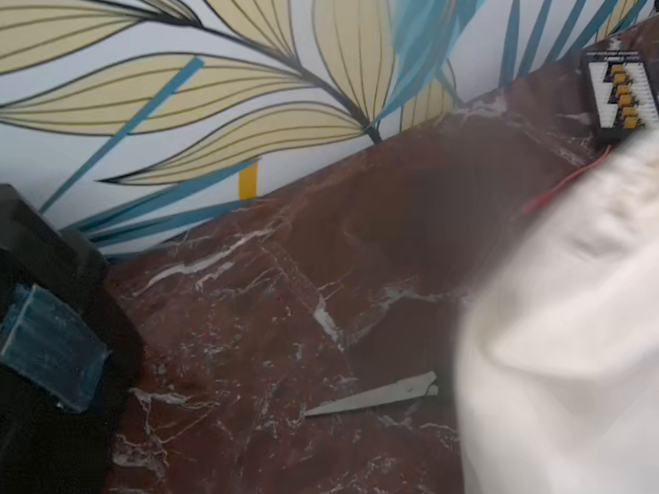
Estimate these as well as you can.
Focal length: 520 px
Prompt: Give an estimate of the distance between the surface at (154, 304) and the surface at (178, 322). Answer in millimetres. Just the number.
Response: 31

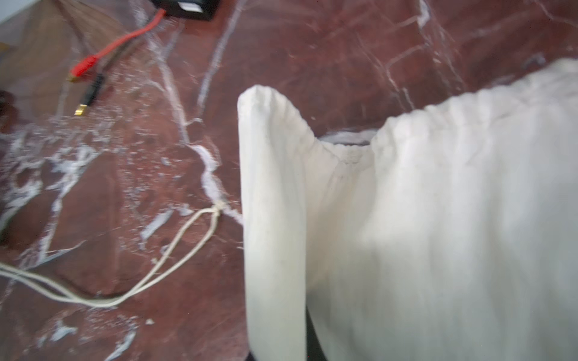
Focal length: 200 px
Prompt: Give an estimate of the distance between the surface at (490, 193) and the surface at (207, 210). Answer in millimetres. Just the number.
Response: 177

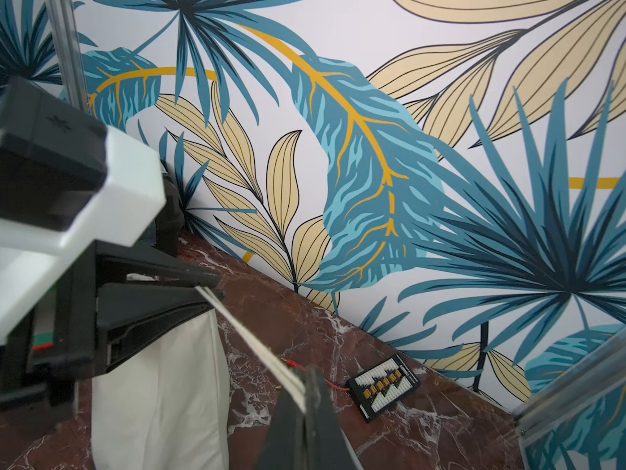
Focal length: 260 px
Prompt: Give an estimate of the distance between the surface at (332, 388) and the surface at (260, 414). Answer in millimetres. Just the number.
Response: 139

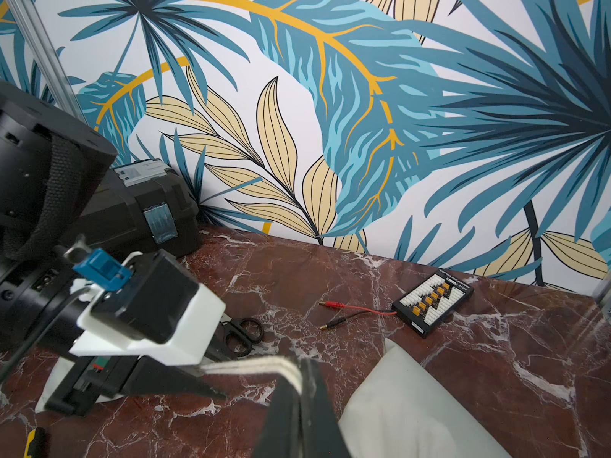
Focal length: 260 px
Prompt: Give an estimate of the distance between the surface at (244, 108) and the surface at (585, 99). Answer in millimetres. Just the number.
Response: 558

